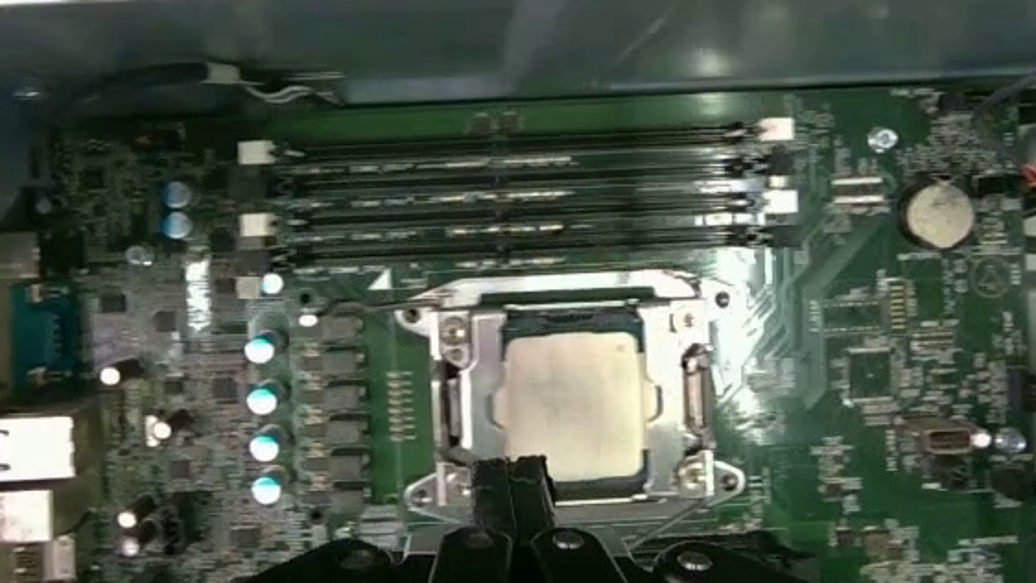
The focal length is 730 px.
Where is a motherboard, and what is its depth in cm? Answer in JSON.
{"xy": [734, 305], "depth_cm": 22.4}
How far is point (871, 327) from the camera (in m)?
0.225
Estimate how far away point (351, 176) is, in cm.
22.2
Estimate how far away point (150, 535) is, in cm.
21.6
